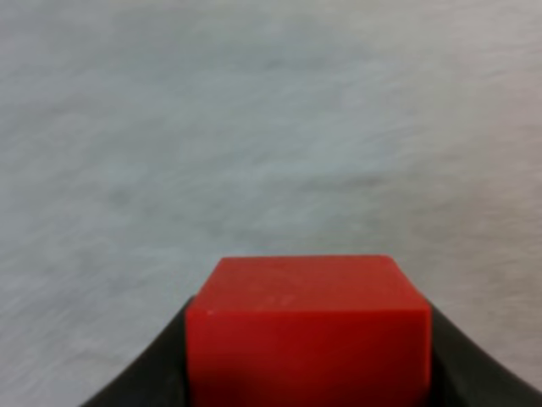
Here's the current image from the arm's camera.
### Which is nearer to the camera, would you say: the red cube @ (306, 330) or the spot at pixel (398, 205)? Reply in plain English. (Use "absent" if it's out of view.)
Of the red cube @ (306, 330) and the spot at pixel (398, 205), the one in front from the camera's view is the red cube @ (306, 330).

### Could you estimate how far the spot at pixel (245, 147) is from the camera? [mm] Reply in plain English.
The range from the camera to the spot at pixel (245, 147) is 398 mm.

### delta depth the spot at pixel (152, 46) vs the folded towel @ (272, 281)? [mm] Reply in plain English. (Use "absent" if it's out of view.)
absent

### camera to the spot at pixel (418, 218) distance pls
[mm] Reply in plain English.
The camera sees the spot at pixel (418, 218) at a depth of 382 mm.

